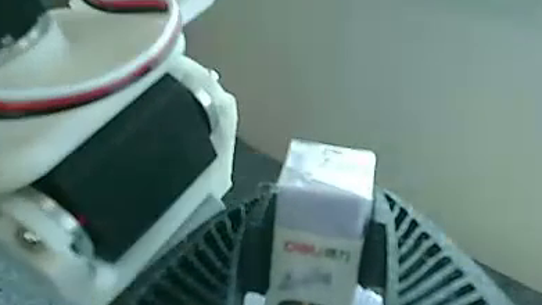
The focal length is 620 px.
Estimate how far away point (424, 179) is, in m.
0.554
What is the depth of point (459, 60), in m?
0.508
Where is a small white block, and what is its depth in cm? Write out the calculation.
Pixel: (313, 289)
Edges: (268, 279), (357, 289)
Size in pixels = √((357 - 268)² + (289 - 279)²) = 90 px
Physical size ≈ 1.7 cm
Distance = focal length · physical size / size in pixels = 620 · 1.7 / 90 = 11.7 cm
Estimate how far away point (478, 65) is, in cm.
49.7
